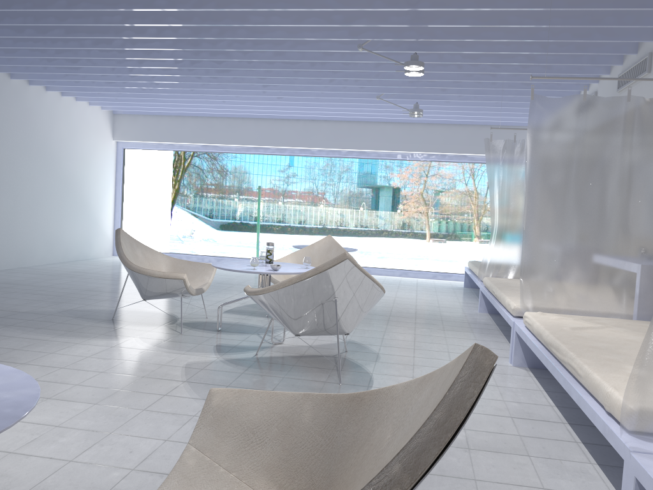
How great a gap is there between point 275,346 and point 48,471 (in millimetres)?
2123

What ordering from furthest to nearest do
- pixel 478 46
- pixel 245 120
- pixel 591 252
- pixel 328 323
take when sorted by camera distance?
1. pixel 245 120
2. pixel 478 46
3. pixel 591 252
4. pixel 328 323

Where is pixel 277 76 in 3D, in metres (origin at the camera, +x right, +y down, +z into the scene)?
(-0.55, -1.89, 6.33)

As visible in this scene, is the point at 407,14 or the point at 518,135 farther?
the point at 518,135

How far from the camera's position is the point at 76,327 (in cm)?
430

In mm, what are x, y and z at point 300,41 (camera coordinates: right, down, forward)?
(-244, -1872, 5212)

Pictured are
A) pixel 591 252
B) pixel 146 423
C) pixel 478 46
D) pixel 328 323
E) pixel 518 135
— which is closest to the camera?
pixel 146 423

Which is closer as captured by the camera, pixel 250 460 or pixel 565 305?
pixel 250 460

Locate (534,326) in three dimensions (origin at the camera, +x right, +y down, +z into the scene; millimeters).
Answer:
(1240, 489, 3378)

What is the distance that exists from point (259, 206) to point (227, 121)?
2243 mm

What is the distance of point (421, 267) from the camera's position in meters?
10.7

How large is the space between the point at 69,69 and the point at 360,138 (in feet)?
14.1

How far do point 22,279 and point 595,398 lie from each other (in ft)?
20.9

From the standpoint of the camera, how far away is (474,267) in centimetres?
721

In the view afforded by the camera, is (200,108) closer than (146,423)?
No

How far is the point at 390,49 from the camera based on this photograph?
5.08m

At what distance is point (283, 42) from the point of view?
17.2 feet

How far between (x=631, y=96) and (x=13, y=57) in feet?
19.6

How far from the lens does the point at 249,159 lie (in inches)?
440

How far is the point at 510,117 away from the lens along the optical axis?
27.1 ft

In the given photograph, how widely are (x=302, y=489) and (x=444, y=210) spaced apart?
9590 mm

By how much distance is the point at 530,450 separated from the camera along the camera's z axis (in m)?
2.46

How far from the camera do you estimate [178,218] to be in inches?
452
